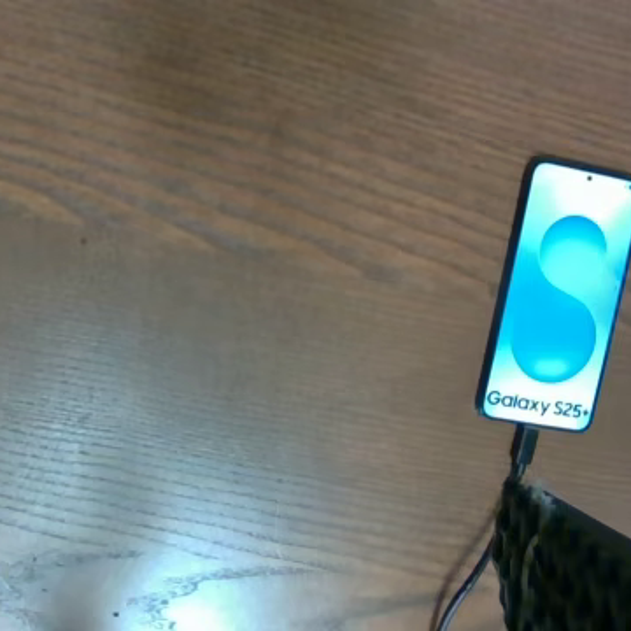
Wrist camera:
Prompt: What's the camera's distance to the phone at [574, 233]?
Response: approximately 0.34 meters

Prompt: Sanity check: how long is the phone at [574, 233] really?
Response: approximately 0.16 meters

